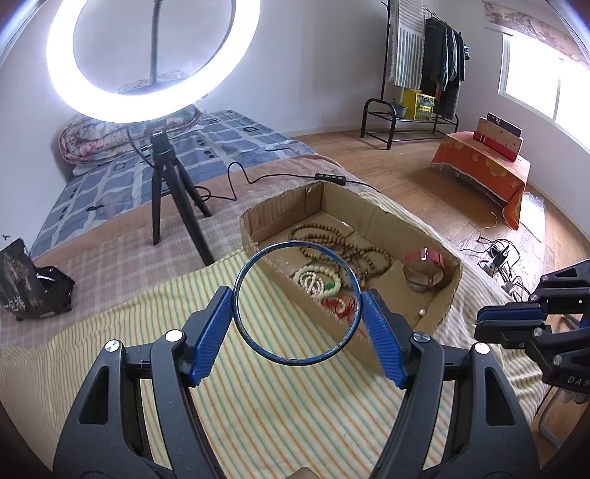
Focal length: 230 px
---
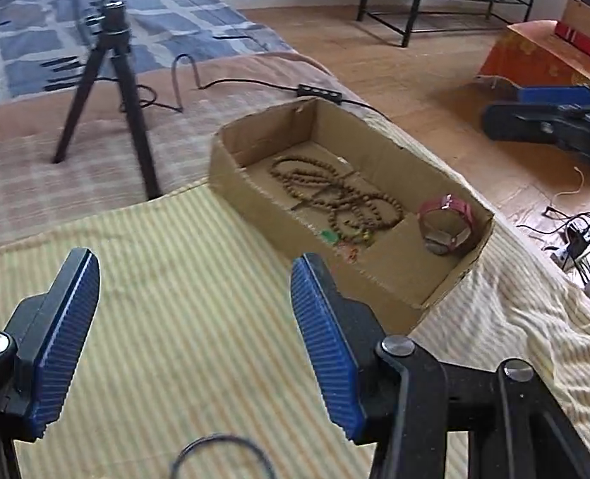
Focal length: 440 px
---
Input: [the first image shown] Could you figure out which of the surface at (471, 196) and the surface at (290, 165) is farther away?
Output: The surface at (471, 196), by depth.
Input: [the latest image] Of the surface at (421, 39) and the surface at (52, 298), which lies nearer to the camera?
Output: The closer one is the surface at (52, 298).
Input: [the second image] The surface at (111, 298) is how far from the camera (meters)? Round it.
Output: 0.33 m or so.
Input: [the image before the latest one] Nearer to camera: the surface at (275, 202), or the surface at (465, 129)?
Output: The surface at (275, 202) is nearer.
